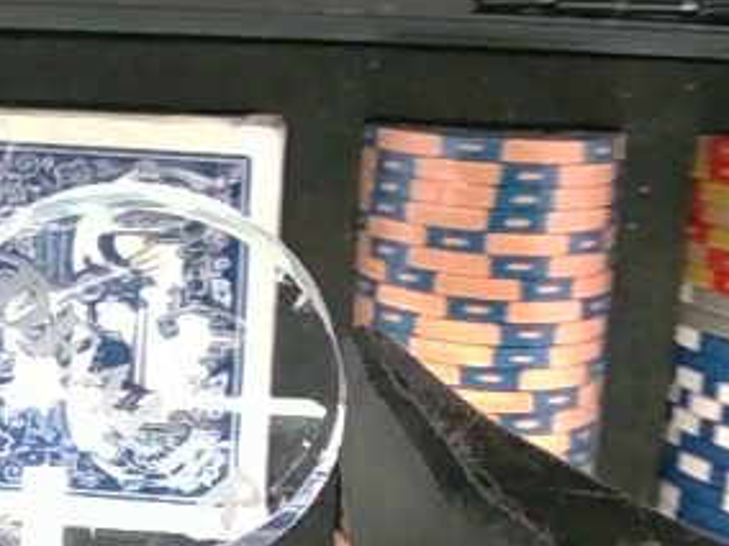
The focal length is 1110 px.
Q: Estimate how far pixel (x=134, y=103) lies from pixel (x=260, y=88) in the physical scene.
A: 2.0 cm.
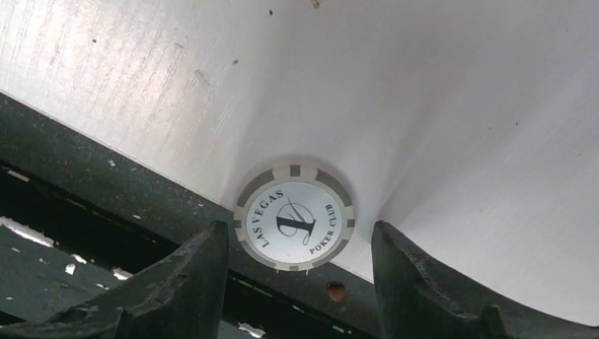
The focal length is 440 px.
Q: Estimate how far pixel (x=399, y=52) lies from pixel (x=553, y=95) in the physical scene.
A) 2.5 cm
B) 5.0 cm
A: B) 5.0 cm
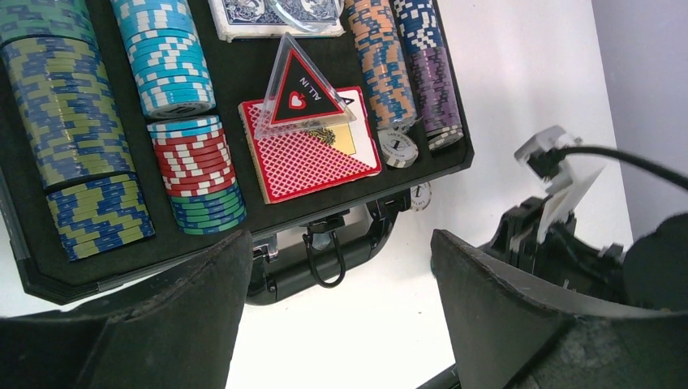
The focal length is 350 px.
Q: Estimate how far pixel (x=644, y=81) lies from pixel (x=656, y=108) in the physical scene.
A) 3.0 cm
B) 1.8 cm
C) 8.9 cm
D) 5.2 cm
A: D) 5.2 cm
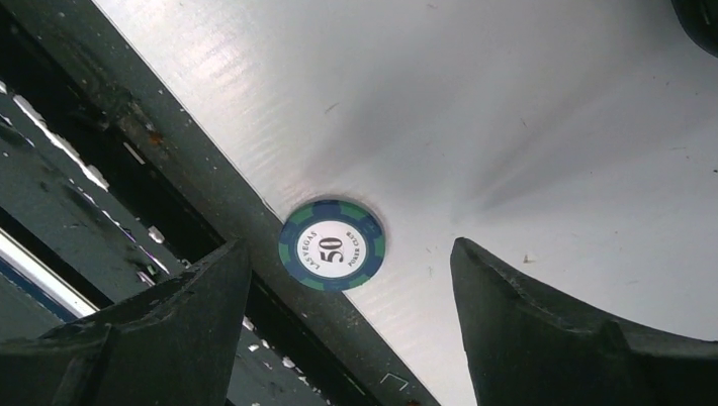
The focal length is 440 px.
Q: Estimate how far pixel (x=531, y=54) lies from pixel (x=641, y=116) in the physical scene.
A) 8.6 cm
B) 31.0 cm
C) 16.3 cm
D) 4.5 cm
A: D) 4.5 cm
